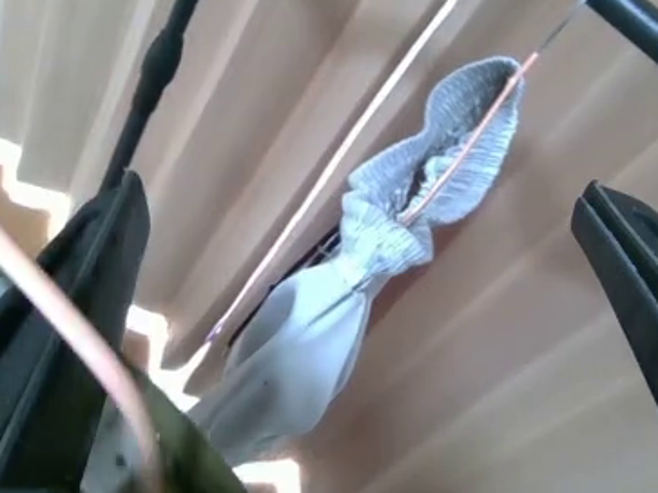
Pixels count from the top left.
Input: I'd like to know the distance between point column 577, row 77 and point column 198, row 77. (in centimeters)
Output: About 43.7 cm.
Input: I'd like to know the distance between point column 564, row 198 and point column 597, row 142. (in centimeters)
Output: About 6.8 cm.
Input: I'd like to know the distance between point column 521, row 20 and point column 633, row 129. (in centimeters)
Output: About 14.2 cm.
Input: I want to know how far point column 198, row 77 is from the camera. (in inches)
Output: About 28.5 in.
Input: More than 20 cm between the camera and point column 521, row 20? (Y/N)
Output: Y.
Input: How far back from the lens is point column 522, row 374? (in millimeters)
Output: About 724 mm.
